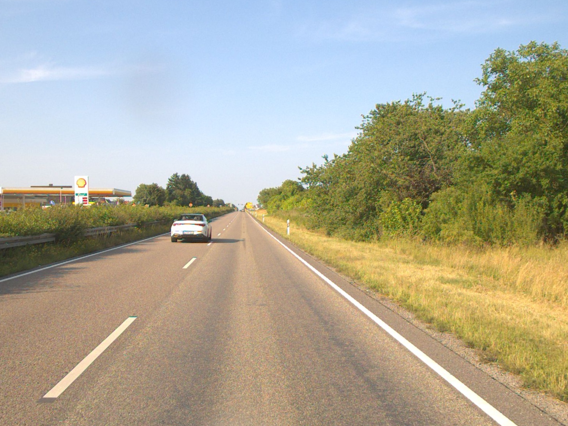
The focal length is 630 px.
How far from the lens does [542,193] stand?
31586mm

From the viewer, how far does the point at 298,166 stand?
49160mm

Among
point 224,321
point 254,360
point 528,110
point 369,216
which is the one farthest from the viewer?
point 369,216

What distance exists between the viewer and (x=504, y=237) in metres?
27.1

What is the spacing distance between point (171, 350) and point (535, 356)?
4.11 meters

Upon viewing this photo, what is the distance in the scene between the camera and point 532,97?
3306 centimetres

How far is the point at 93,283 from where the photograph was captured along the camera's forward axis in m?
13.2

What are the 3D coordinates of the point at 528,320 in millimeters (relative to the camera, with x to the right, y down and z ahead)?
(3595, 1505, 9387)

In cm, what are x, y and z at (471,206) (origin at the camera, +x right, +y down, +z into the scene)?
(849, -29, 2877)

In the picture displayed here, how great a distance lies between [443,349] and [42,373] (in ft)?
14.2

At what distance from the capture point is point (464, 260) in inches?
801

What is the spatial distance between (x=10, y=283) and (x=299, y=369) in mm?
9078

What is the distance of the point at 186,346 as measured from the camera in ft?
23.5

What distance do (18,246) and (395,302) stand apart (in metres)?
11.5

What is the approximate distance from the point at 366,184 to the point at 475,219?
13.6 m

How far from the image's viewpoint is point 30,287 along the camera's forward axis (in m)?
12.4

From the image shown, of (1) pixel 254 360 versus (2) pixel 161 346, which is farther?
(2) pixel 161 346

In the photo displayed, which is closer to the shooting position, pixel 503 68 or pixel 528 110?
pixel 503 68

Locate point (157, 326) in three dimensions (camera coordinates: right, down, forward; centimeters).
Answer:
(-171, 147, 840)

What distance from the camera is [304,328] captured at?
8289 mm

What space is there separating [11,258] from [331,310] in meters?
10.3

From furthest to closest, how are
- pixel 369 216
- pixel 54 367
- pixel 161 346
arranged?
pixel 369 216
pixel 161 346
pixel 54 367

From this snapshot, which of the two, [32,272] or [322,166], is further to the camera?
[322,166]
